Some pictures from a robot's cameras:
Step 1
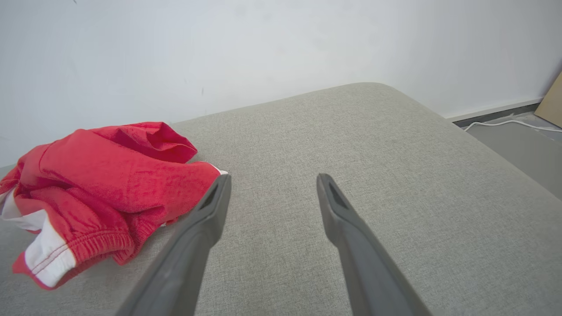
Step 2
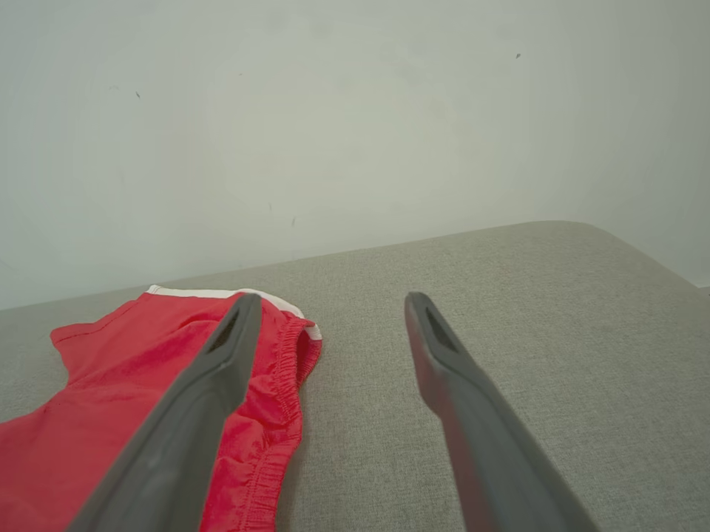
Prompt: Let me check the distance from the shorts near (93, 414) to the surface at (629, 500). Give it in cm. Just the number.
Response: 36.3

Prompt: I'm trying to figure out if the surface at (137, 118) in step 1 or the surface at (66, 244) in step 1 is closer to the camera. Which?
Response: surface at (66, 244) in step 1

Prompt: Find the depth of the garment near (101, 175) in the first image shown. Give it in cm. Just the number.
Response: 17.9

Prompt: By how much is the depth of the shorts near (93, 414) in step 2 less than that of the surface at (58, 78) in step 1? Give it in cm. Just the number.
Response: 20.3

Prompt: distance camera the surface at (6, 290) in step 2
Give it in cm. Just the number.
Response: 67.3

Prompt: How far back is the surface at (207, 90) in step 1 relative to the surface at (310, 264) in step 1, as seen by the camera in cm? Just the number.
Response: 36.5

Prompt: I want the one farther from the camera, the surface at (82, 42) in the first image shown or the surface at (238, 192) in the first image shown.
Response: surface at (82, 42) in the first image shown

